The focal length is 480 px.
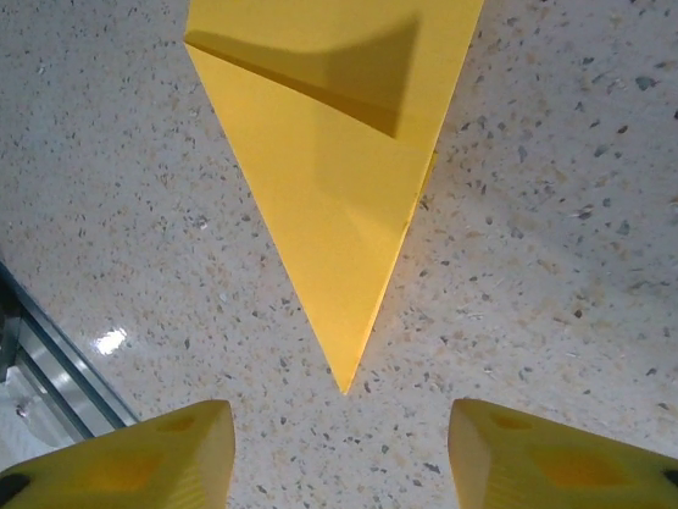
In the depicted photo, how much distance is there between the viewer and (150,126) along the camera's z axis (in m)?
0.22

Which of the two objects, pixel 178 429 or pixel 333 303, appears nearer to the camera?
pixel 178 429

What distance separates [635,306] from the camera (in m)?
0.12

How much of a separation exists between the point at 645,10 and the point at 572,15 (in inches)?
0.64

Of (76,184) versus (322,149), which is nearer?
(322,149)

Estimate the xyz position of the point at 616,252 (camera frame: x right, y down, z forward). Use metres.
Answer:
(0.073, -0.001, 0.125)

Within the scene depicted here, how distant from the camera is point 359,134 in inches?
5.95

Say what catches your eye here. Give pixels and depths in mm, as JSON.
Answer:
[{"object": "folded paper", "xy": [332, 132], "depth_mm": 155}]

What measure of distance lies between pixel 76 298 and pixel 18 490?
0.804 feet

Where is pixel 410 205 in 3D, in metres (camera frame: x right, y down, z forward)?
(0.022, -0.015, 0.148)

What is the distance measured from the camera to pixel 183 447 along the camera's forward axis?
7.2 cm

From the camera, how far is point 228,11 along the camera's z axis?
15.9cm

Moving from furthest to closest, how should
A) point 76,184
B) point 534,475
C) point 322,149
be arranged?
point 76,184, point 322,149, point 534,475

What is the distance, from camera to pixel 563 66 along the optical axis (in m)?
0.13

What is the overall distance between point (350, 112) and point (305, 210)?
37 millimetres

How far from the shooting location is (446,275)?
0.15m

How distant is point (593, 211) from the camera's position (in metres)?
0.13

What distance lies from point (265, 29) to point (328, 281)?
88 millimetres
